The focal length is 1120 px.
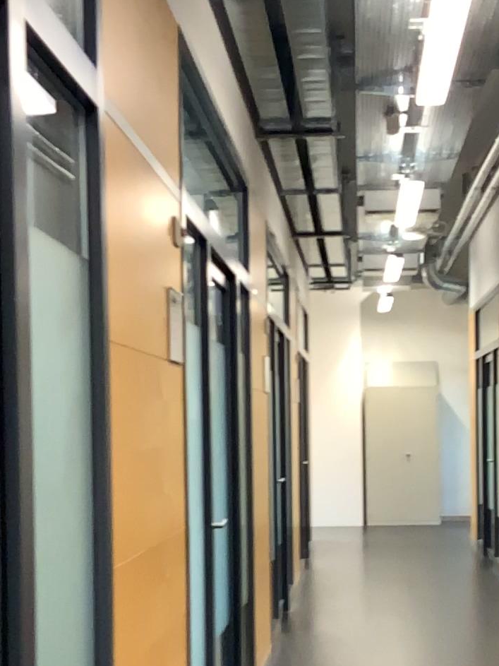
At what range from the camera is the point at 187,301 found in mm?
3557

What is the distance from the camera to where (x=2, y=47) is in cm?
186

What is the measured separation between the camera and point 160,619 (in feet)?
10.1

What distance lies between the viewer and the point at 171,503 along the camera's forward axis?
328 cm

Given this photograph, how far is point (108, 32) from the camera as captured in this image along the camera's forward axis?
2812mm

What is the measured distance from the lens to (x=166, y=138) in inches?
135

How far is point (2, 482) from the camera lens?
5.86 feet

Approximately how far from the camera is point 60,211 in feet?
7.88

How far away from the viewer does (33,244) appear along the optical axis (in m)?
2.34

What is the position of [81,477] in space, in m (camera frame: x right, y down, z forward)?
(-0.36, 0.31, 2.39)

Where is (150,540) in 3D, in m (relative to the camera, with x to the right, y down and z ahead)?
(-0.27, 0.56, 3.01)
